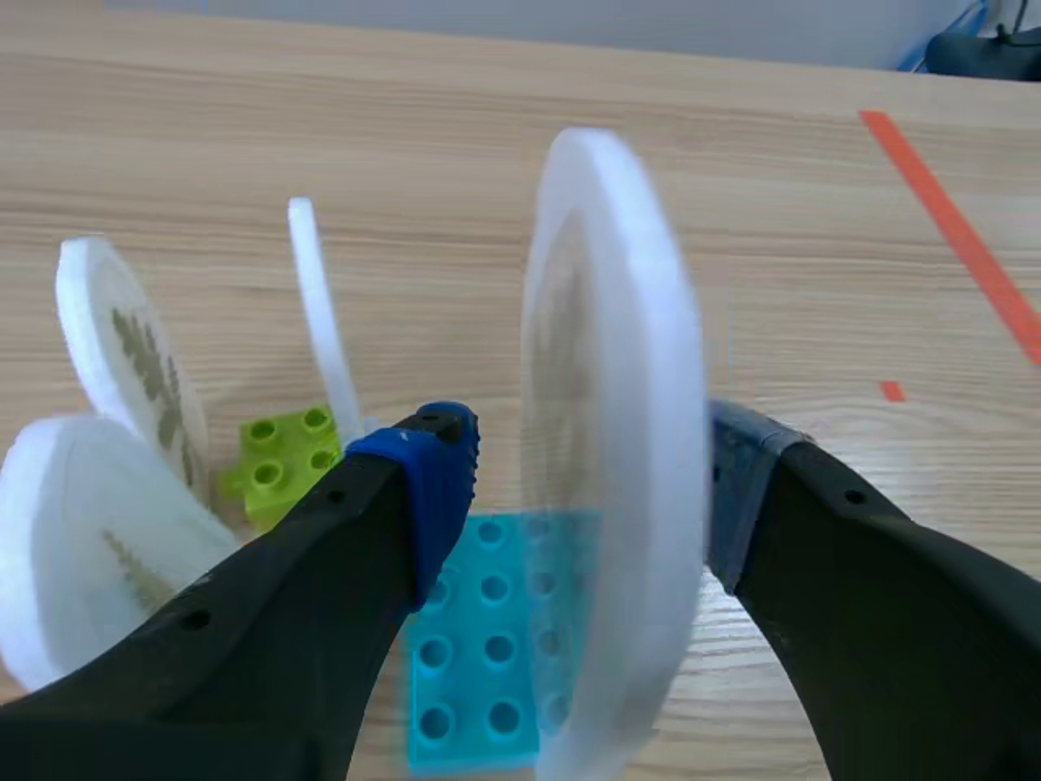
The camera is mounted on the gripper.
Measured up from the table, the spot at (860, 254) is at 0 millimeters.
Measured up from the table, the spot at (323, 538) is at 98 millimeters.
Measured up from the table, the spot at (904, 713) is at 99 millimeters.
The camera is 185 millimeters above the table.
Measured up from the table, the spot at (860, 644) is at 96 millimeters.
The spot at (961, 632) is 115 millimeters above the table.
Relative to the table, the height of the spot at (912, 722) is 100 millimeters.
